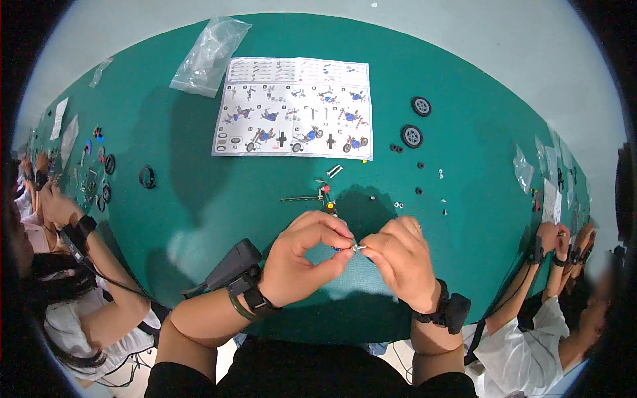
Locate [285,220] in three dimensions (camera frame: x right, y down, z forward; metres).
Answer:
(-0.047, 0.035, 0.273)

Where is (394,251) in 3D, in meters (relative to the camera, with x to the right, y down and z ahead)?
(0.072, 0.056, 0.185)

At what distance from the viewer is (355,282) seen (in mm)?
281

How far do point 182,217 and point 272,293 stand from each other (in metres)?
0.184

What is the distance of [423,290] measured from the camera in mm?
195

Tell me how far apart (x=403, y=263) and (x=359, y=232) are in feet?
0.349

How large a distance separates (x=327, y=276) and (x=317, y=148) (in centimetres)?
16.7

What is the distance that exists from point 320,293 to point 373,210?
0.146 metres

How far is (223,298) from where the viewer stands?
0.676 feet

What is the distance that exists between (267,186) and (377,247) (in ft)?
0.533

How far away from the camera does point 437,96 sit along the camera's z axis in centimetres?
29.8

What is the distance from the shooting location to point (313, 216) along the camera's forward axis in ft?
0.718

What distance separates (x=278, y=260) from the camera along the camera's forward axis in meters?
0.191

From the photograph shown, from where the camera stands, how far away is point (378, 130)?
286 mm

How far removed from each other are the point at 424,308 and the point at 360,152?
0.755 feet

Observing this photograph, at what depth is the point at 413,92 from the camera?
29.4cm

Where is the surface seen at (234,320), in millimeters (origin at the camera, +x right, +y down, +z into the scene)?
(-102, 149, 193)

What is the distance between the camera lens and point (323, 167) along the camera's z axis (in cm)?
27.8
